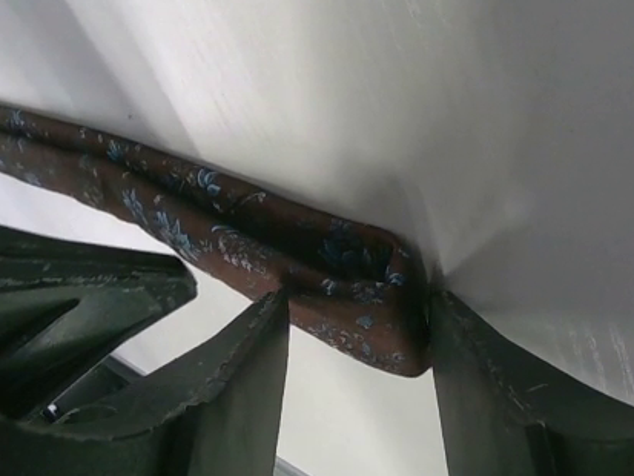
[request] Looking at this photo, what's the depth of the surface at 542,163?
[reply] approx. 11.7 cm
[request] Taking the surface at 421,23 as the closer one, how much farther is the surface at 338,312?
[reply] approx. 4.1 cm
[request] Between the surface at 52,258 and the surface at 579,79, which is at greater depth?
[reply] the surface at 52,258
